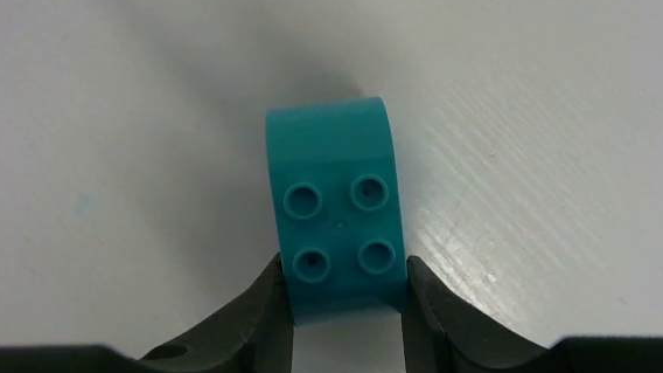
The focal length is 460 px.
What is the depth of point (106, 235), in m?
0.15
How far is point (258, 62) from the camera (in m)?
0.15
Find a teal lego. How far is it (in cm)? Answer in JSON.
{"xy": [330, 151], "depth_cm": 11.5}
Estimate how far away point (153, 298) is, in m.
0.15
